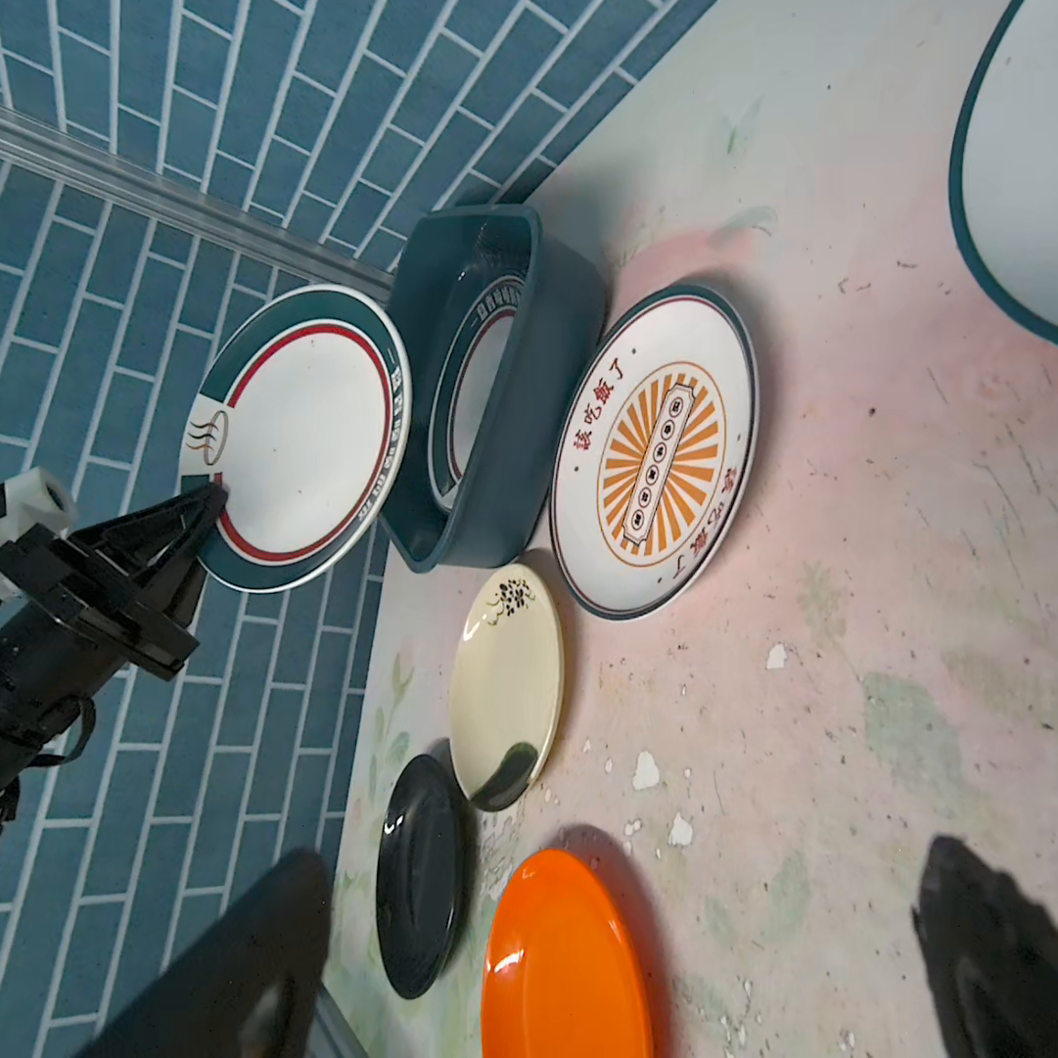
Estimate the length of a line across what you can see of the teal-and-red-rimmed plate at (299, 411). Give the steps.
Physical size: about 17.9 cm
Edge pixels: (235, 588), (354, 291)
Size in the image = sqrt((354 - 235)^2 + (588 - 291)^2) = 320 px
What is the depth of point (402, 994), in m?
0.47
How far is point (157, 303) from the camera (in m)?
0.72
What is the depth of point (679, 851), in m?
0.32
